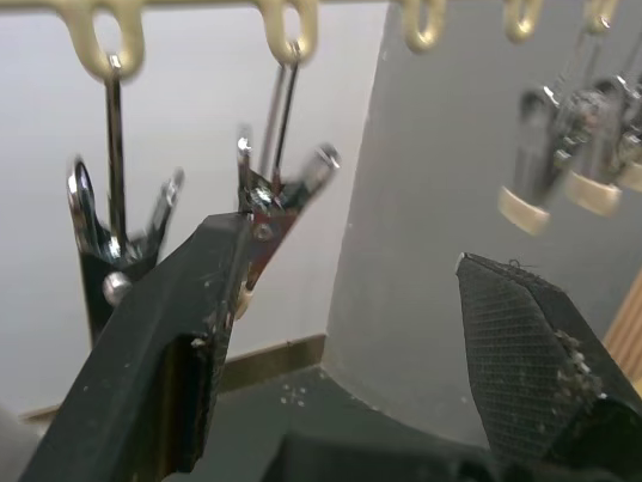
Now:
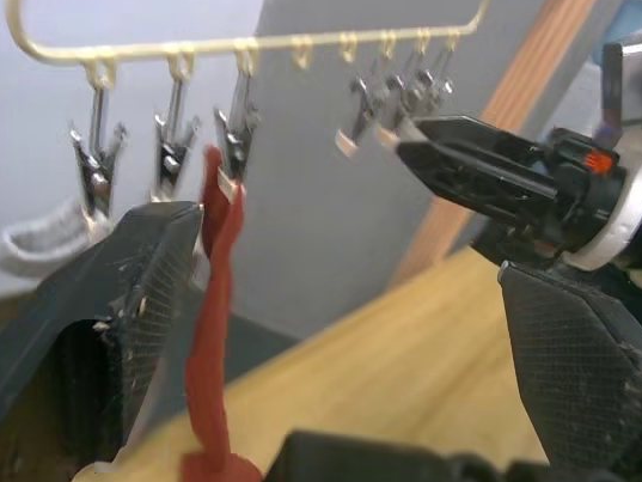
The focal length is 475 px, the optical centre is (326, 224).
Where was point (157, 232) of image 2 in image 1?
on the gripper
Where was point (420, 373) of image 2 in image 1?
out of view
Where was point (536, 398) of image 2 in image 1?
on the gripper
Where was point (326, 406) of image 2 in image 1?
out of view
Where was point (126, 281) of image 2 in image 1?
on the gripper
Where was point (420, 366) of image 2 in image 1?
out of view
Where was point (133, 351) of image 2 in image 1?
on the gripper
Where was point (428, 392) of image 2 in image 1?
out of view
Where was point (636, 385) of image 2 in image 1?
on the gripper
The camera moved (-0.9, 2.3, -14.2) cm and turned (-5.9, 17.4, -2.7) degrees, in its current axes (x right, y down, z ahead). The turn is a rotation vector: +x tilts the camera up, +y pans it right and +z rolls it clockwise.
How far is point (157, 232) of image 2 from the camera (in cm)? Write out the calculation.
In image 1: it moves with the camera, so can't triangulate
Depth ≈ 7.4 cm
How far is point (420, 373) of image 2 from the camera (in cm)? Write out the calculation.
In image 1: out of view, so can't triangulate
Depth ≈ 46.0 cm
